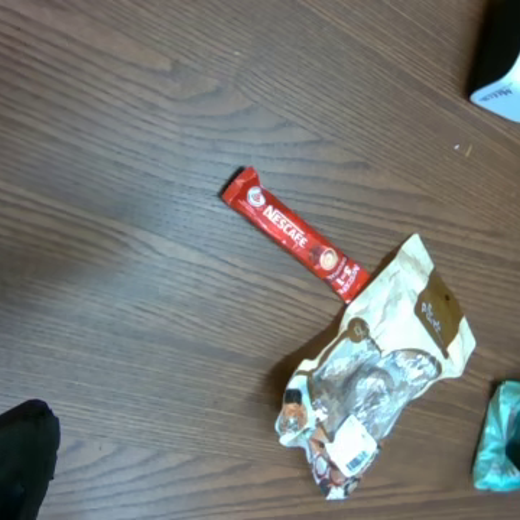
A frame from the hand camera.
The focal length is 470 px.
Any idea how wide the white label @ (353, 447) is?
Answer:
3.8 centimetres
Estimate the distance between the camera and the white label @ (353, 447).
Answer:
41.9 centimetres
